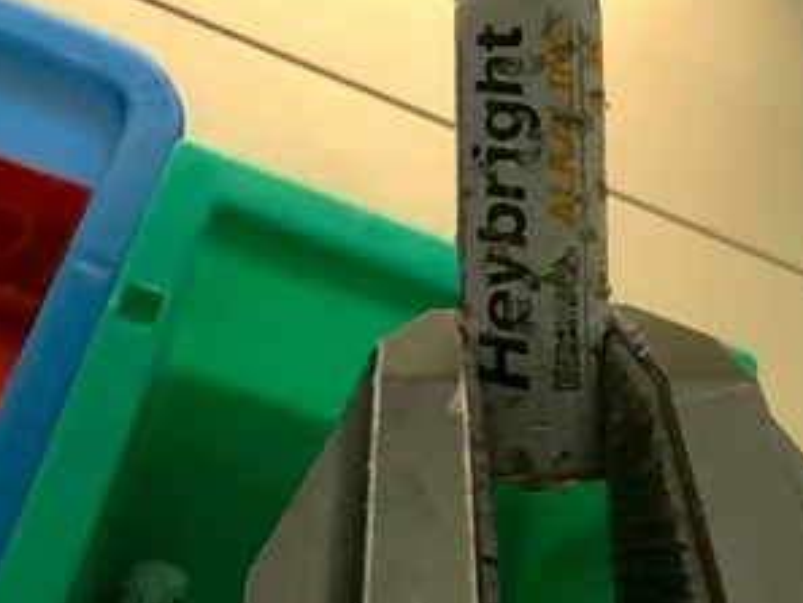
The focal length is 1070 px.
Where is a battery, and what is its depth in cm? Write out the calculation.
Pixel: (528, 212)
Edges: (457, 219), (606, 215)
Size in pixels = sqrt((606 - 457)^2 + (219 - 215)^2) = 149 px
Real size: about 1.3 cm
Distance = focal length * real size / size in pixels = 1070 * 1.3 / 149 = 9.3 cm
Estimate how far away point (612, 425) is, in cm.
8.8
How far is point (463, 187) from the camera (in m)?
0.095
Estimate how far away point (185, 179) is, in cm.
17.8
